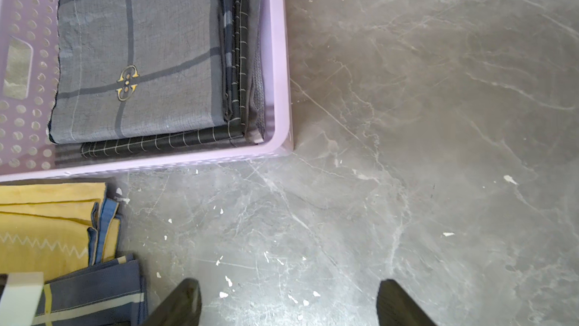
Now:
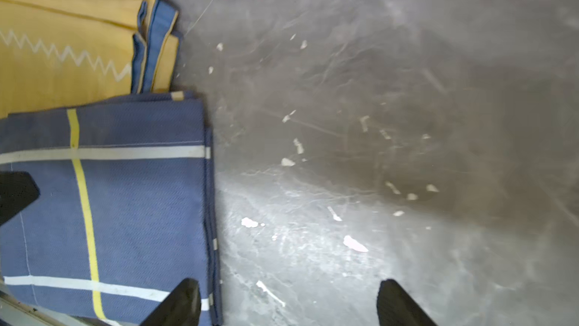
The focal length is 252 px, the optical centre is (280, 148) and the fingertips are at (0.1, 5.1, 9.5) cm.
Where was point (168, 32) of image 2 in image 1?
[112, 217]
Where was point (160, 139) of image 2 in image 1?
[109, 294]
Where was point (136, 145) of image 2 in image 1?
[92, 302]
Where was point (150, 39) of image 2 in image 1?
[100, 225]
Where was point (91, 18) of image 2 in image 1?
[61, 218]
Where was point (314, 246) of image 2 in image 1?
out of view
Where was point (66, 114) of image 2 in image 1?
[43, 289]
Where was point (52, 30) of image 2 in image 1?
[35, 229]
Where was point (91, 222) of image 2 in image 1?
out of view
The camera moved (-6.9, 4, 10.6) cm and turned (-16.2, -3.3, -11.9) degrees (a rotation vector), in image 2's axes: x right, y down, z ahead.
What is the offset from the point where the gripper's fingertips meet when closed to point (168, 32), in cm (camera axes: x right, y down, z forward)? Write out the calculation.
Same point in image 1: (112, 217)
Lens distortion: small, but non-square pixels can throw off triangulation
Estimated depth ≈ 19.5 cm
Right of the camera ≈ -8.7 cm
Down from the camera ≈ -8.4 cm
Offset = (right, down, depth) - fingertips = (-8.7, -8.4, 19.5) - (0.1, 5.1, 9.5) = (-8.8, -13.5, 10.0) cm
Is that point where the fingertips would close? no
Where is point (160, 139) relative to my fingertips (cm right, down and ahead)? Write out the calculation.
Same point in image 1: (109, 294)
Lens distortion: small, but non-square pixels can throw off triangulation
Estimated depth ≈ 19.7 cm
Right of the camera = (x - centre x) × depth / focal length = (160 - 280) × 19.7 / 252 = -9.4 cm
Down from the camera = (y - centre y) × depth / focal length = (139 - 148) × 19.7 / 252 = -0.7 cm
Offset = (right, down, depth) - fingertips = (-9.4, -0.7, 19.7) - (0.1, 5.1, 9.5) = (-9.5, -5.8, 10.2) cm
Is that point where the fingertips would close? no
